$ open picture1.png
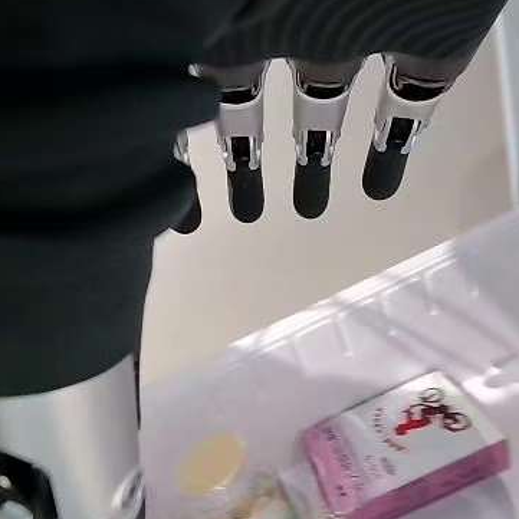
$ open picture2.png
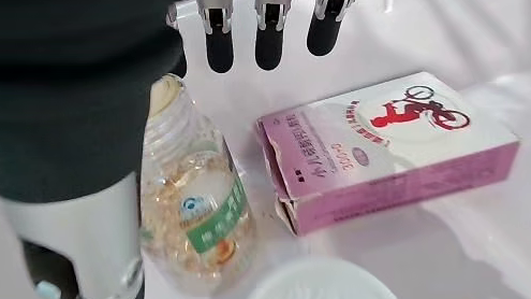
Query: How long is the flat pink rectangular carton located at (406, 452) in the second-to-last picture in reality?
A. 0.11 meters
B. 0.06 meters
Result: A
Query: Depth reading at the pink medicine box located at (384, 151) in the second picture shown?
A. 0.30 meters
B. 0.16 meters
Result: B
